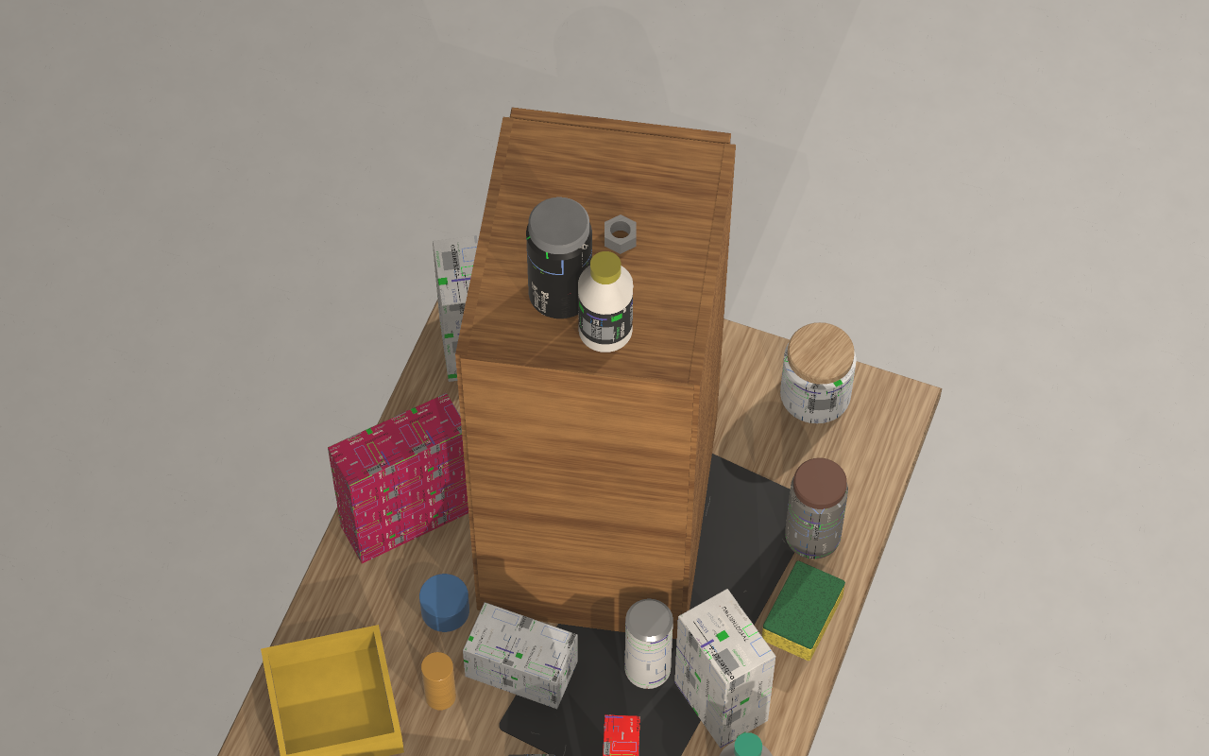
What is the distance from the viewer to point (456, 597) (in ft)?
10.936

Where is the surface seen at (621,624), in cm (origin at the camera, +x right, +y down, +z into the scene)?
(2.0, 28.5, 333.4)

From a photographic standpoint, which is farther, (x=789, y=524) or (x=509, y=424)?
(x=789, y=524)

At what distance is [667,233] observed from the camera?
2943 mm

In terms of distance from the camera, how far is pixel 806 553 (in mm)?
3385

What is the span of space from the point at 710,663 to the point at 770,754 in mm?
117

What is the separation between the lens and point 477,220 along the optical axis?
460.9cm

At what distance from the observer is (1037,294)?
4.539 m

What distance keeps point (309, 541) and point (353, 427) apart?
0.204 metres

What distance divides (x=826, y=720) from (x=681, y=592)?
98.7 centimetres

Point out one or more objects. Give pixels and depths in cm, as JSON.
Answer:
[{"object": "cylinder", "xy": [444, 602], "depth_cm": 333.0}, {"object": "nut", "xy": [620, 226], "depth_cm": 293.9}]

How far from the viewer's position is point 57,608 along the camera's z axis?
13.971 ft

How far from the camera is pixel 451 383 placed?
3.525 meters

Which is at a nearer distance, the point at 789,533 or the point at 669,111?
the point at 789,533

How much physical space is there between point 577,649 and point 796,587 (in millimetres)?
265

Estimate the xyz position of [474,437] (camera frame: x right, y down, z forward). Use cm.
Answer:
(-13.5, 6.1, 300.2)

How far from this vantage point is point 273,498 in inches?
171.34

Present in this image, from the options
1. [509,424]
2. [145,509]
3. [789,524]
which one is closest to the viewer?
[509,424]
